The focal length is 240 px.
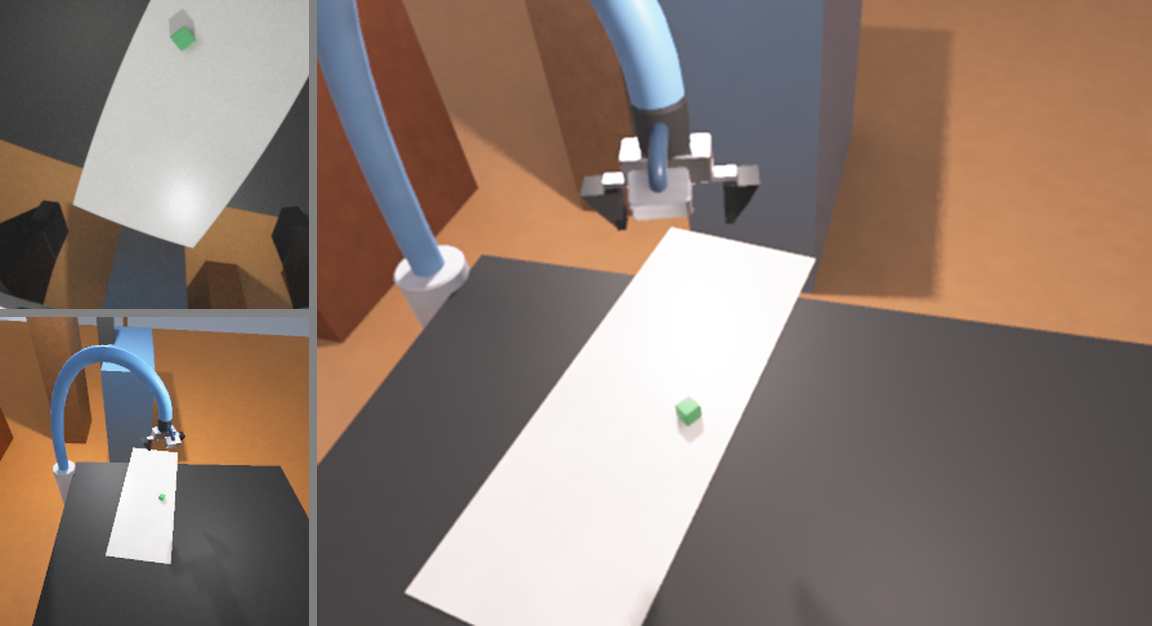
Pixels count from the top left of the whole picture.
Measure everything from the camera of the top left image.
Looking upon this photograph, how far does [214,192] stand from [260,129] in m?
0.110

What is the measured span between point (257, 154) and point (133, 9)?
24.1 centimetres

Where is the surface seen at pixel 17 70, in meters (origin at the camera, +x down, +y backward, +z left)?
(-0.108, -0.272, 0.186)

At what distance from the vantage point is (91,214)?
129.6 cm

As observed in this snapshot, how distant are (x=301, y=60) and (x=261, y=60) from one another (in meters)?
0.055

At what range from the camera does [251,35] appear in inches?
9.12

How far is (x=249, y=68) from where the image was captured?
250 millimetres

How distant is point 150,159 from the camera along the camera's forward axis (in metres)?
0.314

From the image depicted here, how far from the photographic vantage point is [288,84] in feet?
0.830

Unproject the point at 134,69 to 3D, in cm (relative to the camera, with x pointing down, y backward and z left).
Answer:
(-9.7, -26.3, 2.4)

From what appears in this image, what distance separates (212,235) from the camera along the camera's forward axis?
1.306 metres

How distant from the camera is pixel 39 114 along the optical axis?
29.9 centimetres

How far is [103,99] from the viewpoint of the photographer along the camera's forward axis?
0.929 ft
